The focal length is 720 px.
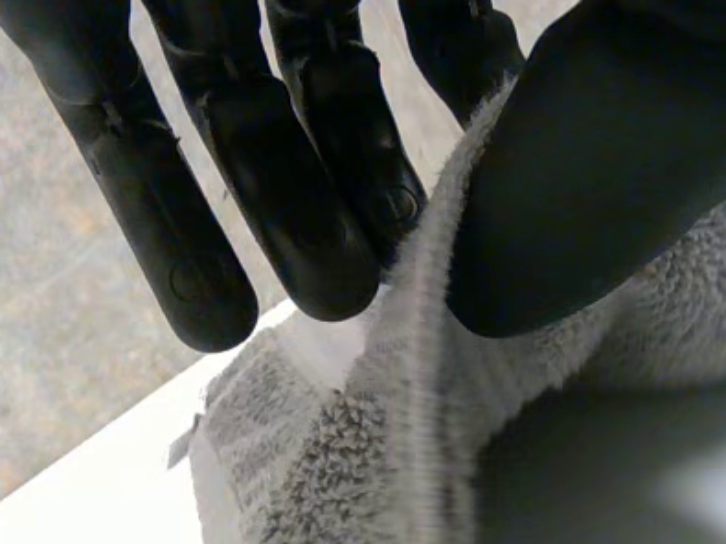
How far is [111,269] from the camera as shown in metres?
0.590

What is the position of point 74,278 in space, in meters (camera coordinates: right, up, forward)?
(-0.225, -0.006, 0.584)

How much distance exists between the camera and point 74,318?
58.6cm

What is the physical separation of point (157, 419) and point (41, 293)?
15.1 cm

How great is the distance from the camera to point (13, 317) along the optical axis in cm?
57.6

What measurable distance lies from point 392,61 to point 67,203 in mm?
289

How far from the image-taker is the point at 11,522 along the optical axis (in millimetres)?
506

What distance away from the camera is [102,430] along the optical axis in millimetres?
590

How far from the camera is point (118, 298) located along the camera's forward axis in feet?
1.946

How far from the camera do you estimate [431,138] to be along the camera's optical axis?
64.7 centimetres

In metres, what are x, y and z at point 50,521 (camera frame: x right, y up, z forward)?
(-0.194, -0.156, 0.452)

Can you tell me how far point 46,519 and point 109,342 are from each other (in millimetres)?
166

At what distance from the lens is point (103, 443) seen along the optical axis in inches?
21.71

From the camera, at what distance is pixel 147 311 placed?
0.598 metres

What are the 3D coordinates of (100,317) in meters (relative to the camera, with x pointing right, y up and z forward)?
(-0.209, -0.037, 0.591)
